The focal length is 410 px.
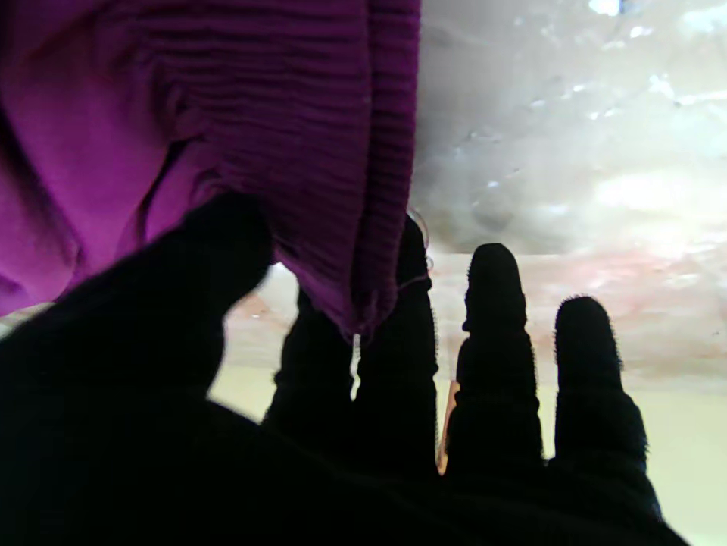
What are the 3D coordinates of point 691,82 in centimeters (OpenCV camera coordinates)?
(6.9, -4.0, 8.3)

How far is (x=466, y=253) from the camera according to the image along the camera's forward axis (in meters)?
0.164

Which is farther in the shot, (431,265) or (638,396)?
(638,396)

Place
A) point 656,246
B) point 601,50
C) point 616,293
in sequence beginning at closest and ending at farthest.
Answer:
1. point 601,50
2. point 656,246
3. point 616,293

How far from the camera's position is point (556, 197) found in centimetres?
12.3

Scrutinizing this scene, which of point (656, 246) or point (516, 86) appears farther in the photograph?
point (656, 246)

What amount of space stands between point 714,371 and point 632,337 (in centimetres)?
8.9

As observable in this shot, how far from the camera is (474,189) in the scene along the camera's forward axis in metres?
0.127

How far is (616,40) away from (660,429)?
0.360 metres

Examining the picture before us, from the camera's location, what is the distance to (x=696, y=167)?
0.103 meters

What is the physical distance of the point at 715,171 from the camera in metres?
0.103

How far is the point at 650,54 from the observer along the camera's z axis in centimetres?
7.9

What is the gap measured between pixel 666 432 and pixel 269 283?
335 millimetres

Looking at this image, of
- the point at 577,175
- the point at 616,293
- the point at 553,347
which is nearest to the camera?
the point at 577,175

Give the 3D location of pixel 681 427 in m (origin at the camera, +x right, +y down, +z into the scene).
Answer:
(0.258, 0.125, 0.321)

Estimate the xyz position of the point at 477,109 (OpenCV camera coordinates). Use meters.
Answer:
(0.028, -0.040, 0.099)

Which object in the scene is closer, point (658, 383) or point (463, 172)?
point (463, 172)

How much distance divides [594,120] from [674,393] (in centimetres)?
31.9

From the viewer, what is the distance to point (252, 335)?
0.357 meters

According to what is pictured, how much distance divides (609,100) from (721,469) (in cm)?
36.4

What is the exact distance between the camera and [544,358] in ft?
0.898

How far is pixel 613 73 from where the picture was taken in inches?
3.29

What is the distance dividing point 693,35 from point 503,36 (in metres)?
0.035
